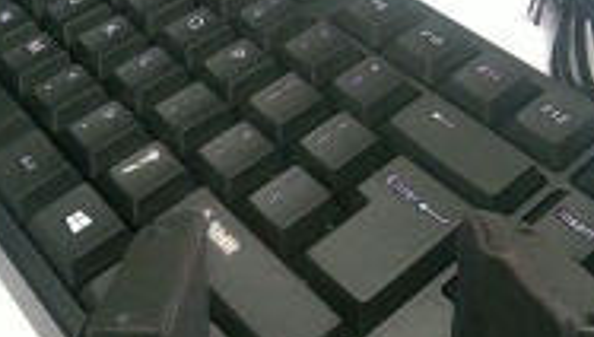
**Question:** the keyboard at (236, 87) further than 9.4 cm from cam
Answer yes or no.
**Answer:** Yes

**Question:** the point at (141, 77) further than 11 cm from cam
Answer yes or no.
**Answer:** Yes

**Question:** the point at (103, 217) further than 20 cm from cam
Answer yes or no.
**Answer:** No

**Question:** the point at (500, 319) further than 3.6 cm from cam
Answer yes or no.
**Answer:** Yes

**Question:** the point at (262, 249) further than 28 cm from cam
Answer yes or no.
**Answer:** No

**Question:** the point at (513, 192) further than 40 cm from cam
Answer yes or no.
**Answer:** No

